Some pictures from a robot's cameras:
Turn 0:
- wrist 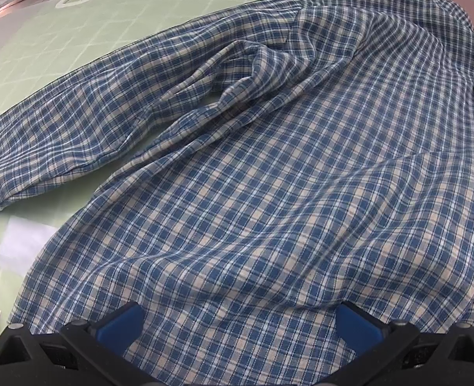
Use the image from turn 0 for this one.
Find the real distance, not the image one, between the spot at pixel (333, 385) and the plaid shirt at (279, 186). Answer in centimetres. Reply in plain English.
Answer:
Somewhere around 11.5 cm.
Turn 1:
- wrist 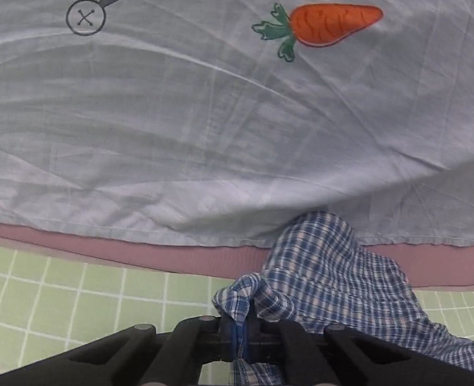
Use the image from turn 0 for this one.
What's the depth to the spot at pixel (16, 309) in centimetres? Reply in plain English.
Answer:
The depth is 12.6 cm.
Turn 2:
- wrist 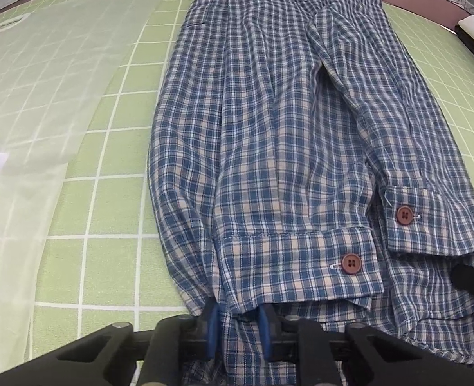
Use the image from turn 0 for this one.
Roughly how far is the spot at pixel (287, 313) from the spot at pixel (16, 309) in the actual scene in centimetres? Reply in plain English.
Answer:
About 15.4 cm, straight-line.
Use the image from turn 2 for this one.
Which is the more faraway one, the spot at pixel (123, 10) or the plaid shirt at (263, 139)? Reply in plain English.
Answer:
The spot at pixel (123, 10), it's more distant.
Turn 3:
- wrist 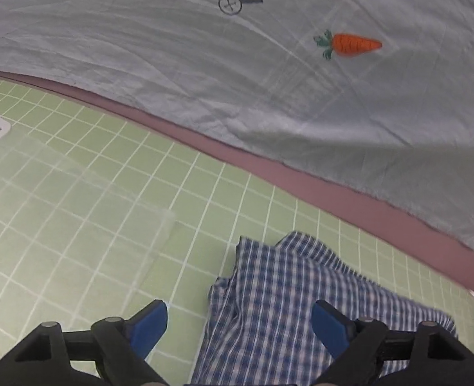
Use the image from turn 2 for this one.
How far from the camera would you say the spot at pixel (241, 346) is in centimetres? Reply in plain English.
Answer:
I'd say 14.0 cm.
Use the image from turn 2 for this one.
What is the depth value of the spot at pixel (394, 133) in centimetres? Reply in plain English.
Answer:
Maybe 18.7 cm.
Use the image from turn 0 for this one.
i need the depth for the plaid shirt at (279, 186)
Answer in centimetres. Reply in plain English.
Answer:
It's roughly 16.0 cm from the lens.
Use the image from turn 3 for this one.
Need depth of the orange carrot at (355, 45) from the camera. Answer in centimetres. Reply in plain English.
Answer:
Estimated at 27.7 cm.
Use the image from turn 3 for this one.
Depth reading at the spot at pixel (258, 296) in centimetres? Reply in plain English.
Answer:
Close to 24.8 cm.
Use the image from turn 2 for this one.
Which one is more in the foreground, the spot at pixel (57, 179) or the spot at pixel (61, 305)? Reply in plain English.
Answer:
The spot at pixel (61, 305) is the nearer one.
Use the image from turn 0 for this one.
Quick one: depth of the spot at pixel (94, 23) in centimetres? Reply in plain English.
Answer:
About 27.9 cm from the camera.
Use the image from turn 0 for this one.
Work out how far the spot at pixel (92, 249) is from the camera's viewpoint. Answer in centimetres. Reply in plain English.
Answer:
About 14.6 cm from the camera.
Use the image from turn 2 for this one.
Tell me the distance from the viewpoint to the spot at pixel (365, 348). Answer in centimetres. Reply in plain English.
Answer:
It's 7.2 cm away.
